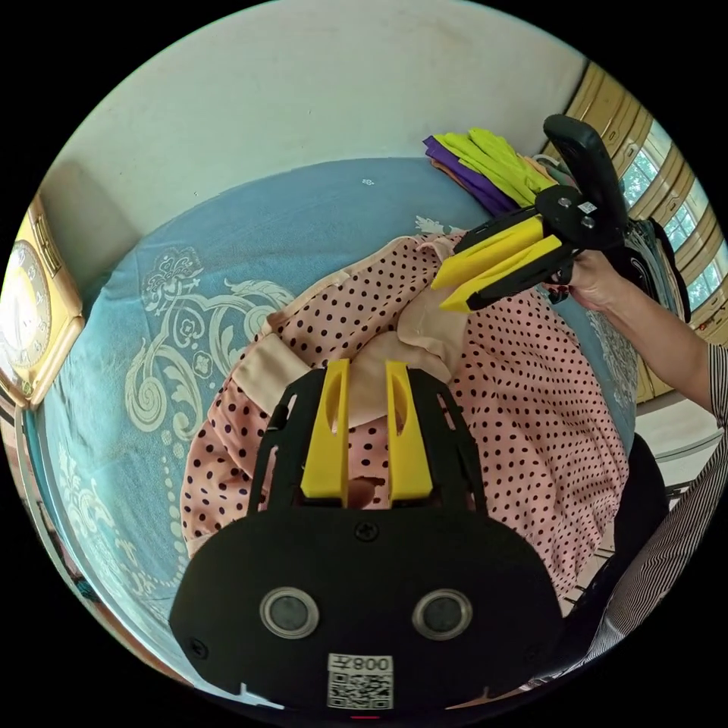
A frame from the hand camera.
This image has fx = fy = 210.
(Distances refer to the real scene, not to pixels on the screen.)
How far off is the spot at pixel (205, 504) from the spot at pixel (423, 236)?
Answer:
About 445 mm
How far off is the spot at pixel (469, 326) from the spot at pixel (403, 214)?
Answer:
About 236 mm
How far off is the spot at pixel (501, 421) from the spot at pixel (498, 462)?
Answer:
About 46 mm
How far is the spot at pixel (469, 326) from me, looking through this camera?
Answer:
About 248 mm
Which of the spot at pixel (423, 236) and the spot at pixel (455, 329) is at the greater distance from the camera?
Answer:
The spot at pixel (423, 236)
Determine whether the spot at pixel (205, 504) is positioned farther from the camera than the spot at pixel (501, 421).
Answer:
Nope
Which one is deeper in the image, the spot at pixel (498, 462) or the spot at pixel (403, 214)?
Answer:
The spot at pixel (403, 214)
